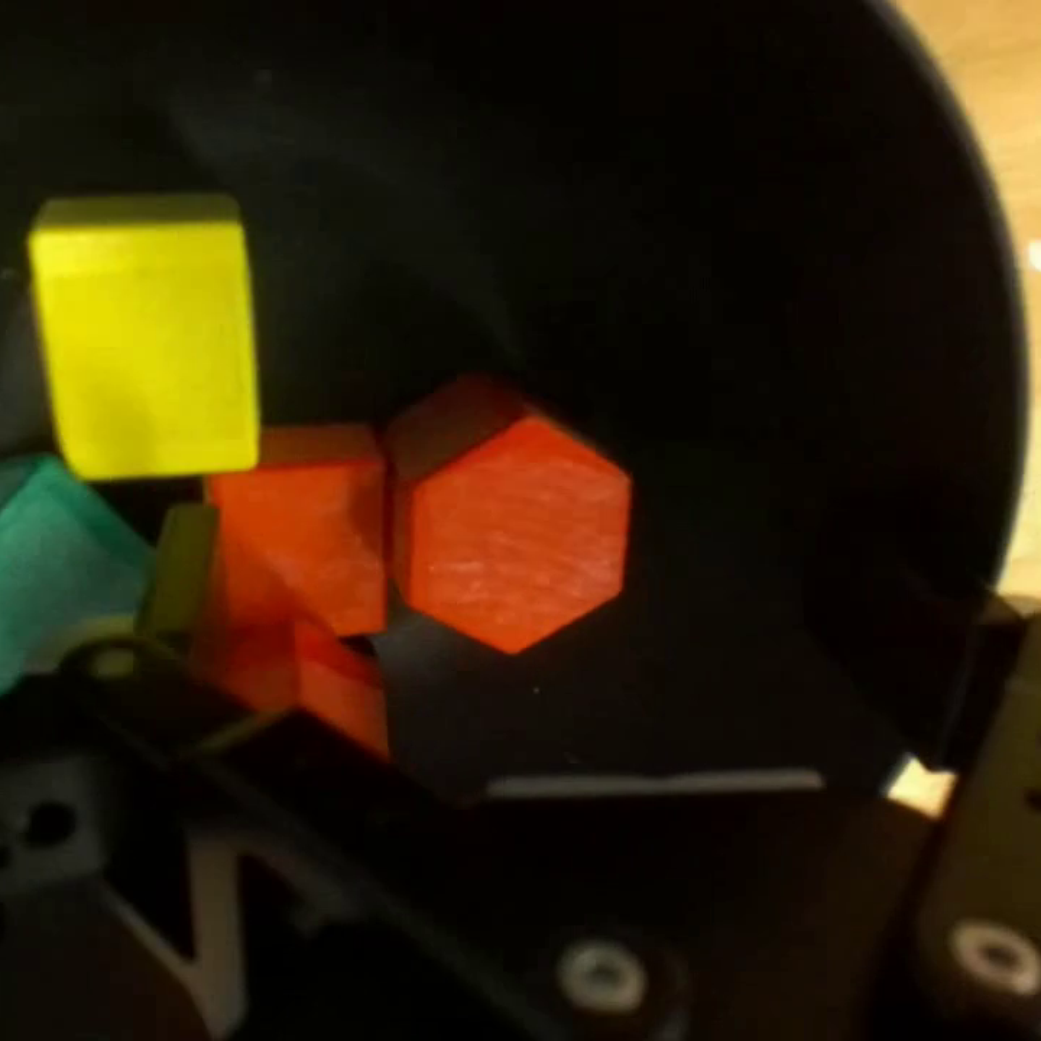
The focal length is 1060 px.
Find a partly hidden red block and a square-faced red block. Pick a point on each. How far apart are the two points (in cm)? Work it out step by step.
Partly hidden red block: pixel (509, 496), depth ~ 16.1 cm
Square-faced red block: pixel (302, 503), depth ~ 17.4 cm
Difference across the image ~ 3.2 cm
Depth difference = 17.4 - 16.1 = 1.3 cm
Total distance = sqrt(difference across the image**2 + depth difference**2) = sqrt(3.2**2 + 1.3**2) = 3.5 cm
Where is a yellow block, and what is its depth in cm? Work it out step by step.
Position in the image: (136, 255)
Edge pixels: (42, 343), (252, 327)
Apparent size = sqrt((252 - 42)**2 + (343 - 327)**2) = 211 px
True size ~ 2.9 cm
Distance from the camera = focal length * true size / apparent size = 1060 * 2.9 / 211 = 14.6 cm
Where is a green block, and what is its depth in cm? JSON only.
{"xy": [20, 561], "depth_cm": 16.6}
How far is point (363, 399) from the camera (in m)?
0.184
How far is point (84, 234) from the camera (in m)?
0.139
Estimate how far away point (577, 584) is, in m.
0.168
